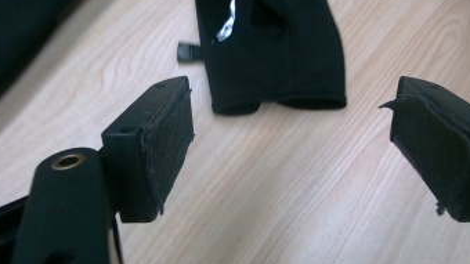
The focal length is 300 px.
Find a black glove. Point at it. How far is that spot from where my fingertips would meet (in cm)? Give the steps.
Where the fingertips would meet: at (299, 107), depth: about 11.2 cm
Black glove: at (271, 43), depth: about 19.3 cm
Ahead = object depth - fingertip depth = 19.3 - 11.2 = 8.1 cm
Right of the fingertips: about -1.0 cm
Down from the fingertips: about -4.0 cm
Distance = sqrt(ahead^2 + right^2 + down^2) = sqrt(8.1^2 + (-1.0)^2 + (-4.0)^2) = 9.1 cm
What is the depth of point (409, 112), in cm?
9.4
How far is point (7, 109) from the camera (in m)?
0.167
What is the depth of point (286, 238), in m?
0.161
